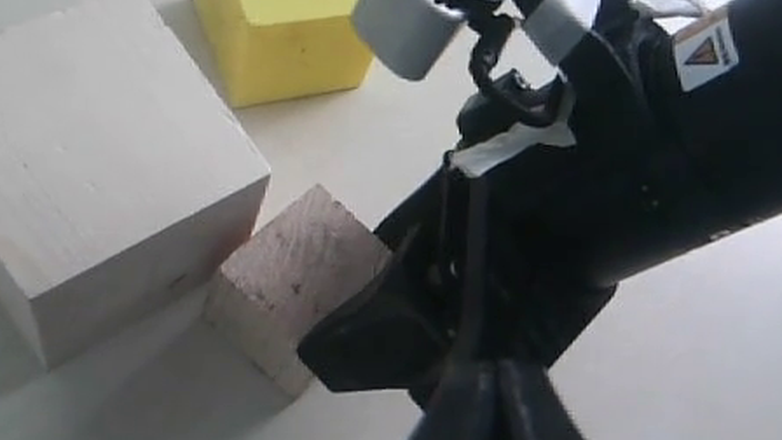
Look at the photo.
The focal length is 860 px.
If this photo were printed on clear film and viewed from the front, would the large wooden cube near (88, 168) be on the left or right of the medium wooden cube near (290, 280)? Left.
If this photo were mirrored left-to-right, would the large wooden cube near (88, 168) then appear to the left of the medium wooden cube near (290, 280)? No.
